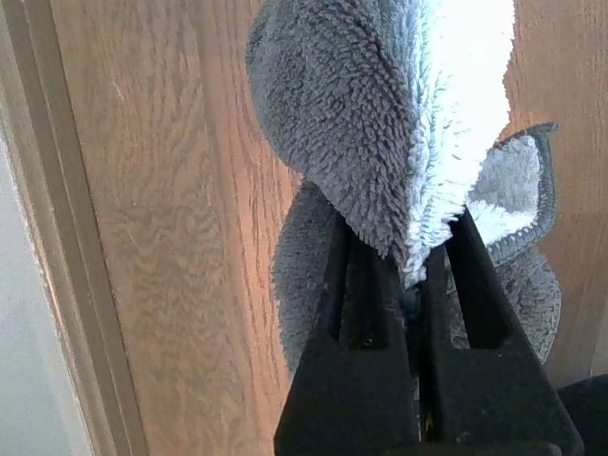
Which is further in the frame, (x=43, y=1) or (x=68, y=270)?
(x=68, y=270)

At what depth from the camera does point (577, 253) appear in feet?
1.571

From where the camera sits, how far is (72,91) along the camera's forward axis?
46.4cm

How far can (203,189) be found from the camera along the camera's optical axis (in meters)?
0.494

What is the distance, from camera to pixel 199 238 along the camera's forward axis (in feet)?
1.698

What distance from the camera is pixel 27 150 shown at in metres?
0.442

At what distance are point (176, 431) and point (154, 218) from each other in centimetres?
27.8

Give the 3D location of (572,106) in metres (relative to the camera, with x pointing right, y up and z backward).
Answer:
(0.223, 0.101, -0.422)

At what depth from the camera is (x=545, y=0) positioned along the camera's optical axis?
0.390 meters

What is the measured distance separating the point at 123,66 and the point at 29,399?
28.8 centimetres

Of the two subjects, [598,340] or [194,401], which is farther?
[194,401]

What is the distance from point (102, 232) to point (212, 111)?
0.546 ft

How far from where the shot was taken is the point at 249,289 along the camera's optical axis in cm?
53.9

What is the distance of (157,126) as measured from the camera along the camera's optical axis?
47.1 cm

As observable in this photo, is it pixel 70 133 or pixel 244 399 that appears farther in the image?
pixel 244 399

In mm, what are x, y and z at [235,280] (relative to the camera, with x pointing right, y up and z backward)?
(-66, -52, -536)

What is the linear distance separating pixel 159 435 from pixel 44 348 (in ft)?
0.720
